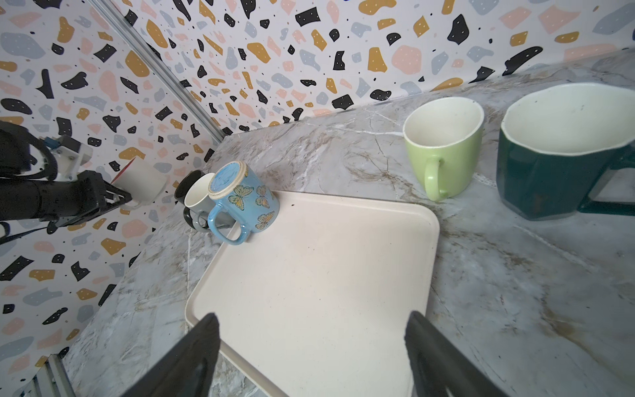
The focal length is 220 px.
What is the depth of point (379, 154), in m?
0.419
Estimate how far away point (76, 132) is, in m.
0.573
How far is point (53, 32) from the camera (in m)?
0.538
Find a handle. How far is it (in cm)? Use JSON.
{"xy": [437, 195], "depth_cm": 24.4}
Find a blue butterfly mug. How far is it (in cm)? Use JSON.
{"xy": [239, 192], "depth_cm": 37.6}
